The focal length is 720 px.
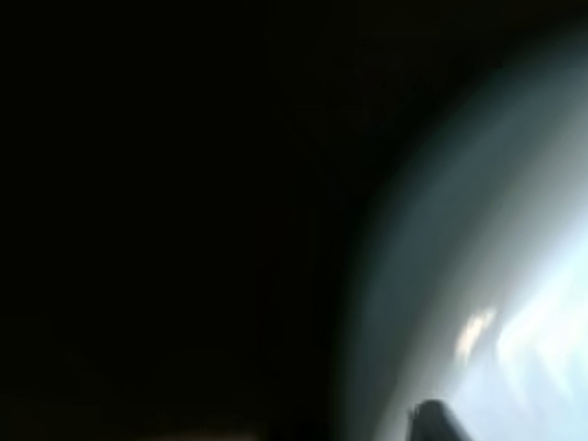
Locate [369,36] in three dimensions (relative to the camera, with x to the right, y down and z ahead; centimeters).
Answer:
(1.0, -2.5, 9.5)

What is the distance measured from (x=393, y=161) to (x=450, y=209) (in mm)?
12

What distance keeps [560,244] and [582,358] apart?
1.9 centimetres

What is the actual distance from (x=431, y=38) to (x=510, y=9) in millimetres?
13

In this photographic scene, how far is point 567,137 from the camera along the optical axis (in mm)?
106

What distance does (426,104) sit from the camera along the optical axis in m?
0.10

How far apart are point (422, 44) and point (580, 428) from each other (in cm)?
6.6

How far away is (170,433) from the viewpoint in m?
0.10

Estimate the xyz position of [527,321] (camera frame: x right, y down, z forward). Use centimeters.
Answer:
(3.6, 1.6, 10.8)

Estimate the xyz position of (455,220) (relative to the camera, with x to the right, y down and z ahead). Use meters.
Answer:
(0.024, 0.000, 0.106)

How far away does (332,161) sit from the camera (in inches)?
3.88

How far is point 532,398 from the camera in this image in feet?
0.36

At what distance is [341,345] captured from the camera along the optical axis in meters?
0.11

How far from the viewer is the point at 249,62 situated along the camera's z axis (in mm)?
92

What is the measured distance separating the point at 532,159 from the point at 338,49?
0.115 ft

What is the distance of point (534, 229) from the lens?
0.352ft

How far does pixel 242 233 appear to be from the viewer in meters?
0.10

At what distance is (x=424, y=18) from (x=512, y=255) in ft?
0.13
